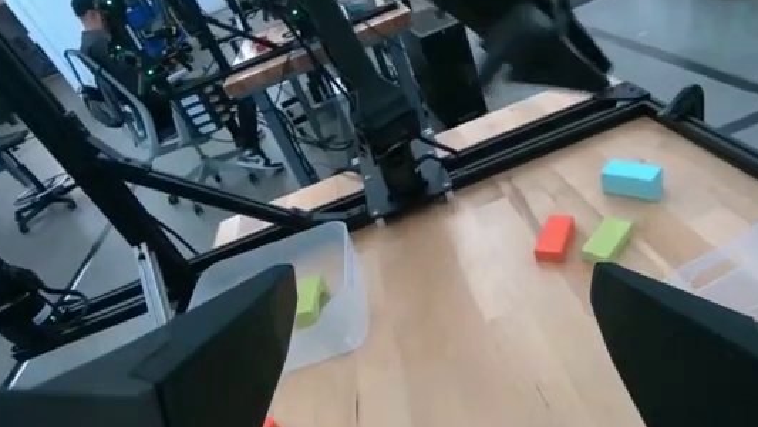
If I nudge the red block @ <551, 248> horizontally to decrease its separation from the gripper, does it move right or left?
left
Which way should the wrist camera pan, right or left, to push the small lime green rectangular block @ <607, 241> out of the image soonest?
left
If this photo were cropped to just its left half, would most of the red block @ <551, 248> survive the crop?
no
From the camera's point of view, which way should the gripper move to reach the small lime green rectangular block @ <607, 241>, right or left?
right
